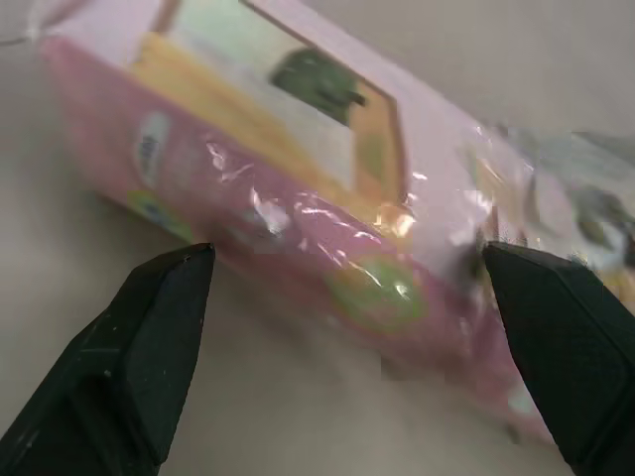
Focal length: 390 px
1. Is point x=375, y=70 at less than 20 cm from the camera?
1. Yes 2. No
1. Yes
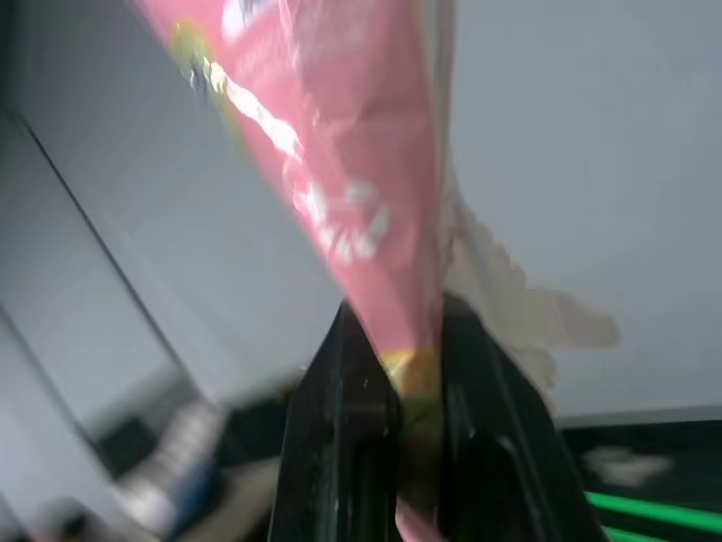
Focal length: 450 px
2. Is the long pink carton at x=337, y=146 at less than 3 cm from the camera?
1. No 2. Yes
1. No
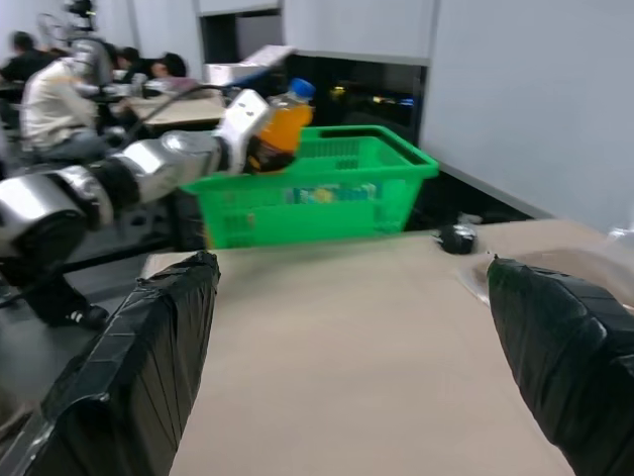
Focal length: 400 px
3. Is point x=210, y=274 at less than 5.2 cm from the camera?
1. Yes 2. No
2. No
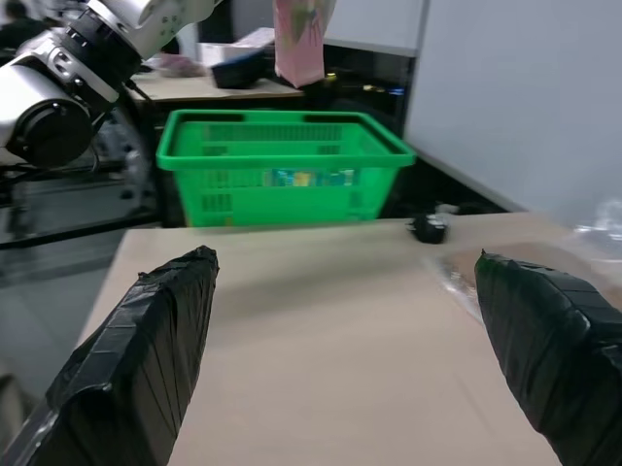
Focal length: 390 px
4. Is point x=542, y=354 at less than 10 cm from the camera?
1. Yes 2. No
1. Yes
